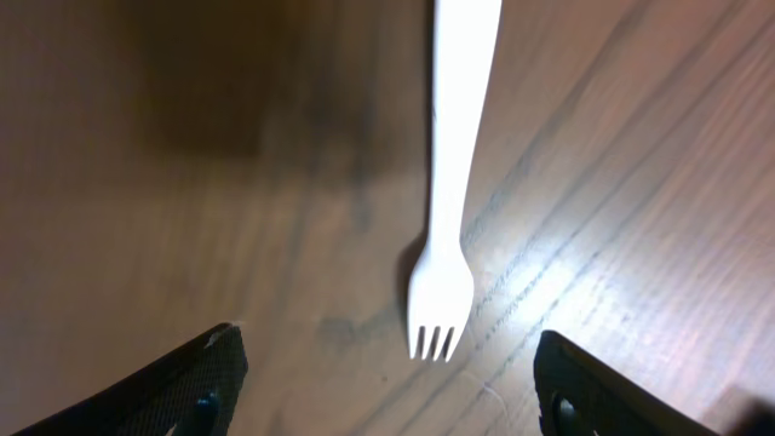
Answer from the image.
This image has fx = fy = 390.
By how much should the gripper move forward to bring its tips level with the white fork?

Approximately 69 mm

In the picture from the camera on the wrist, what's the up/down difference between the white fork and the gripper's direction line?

Up 44 mm

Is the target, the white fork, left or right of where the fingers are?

Right

